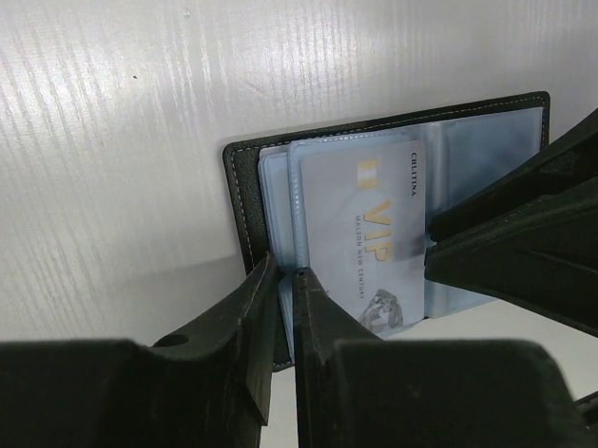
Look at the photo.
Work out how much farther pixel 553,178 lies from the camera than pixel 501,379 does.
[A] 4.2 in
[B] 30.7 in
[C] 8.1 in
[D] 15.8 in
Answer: [A] 4.2 in
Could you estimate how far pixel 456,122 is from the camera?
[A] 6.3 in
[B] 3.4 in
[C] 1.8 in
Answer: [A] 6.3 in
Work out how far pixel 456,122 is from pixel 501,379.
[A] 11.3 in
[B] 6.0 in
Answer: [B] 6.0 in
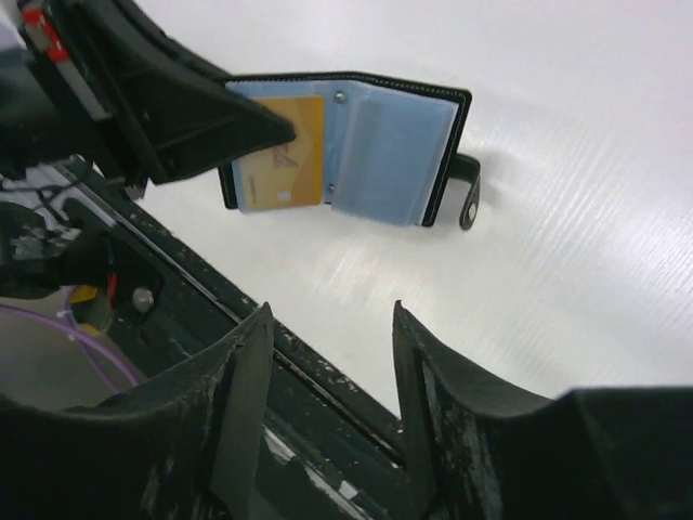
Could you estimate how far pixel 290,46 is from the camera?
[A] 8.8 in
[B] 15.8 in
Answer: [B] 15.8 in
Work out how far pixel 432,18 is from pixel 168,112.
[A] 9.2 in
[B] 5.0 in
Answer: [A] 9.2 in
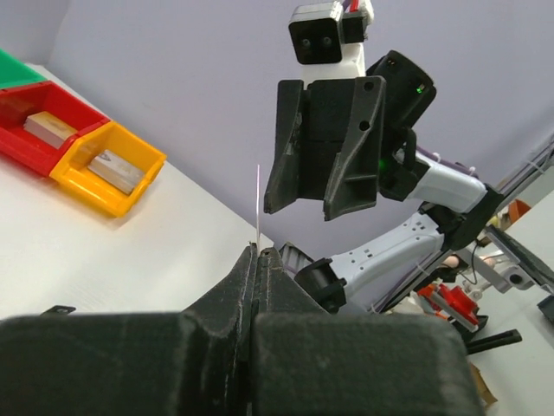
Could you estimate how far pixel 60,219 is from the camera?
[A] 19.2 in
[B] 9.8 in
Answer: [A] 19.2 in
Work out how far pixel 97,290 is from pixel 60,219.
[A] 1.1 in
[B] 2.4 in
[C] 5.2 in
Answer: [C] 5.2 in
